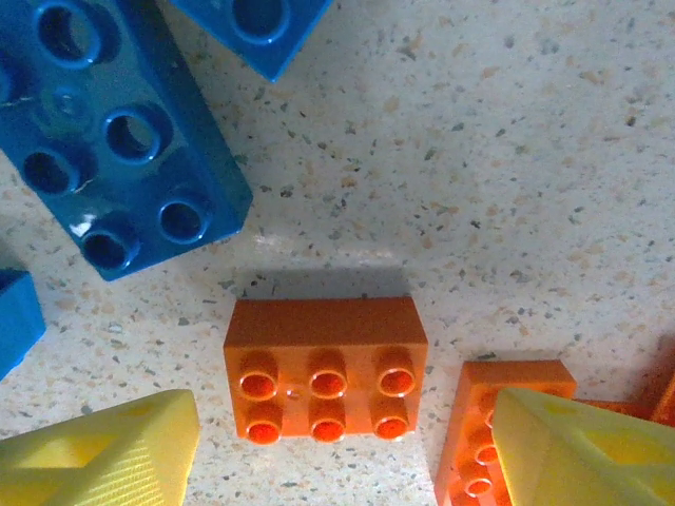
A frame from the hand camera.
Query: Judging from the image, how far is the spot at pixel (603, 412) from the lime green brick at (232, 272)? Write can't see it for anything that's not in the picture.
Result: can't see it
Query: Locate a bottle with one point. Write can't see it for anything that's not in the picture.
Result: can't see it
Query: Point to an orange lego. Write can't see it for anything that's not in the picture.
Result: (325, 369)
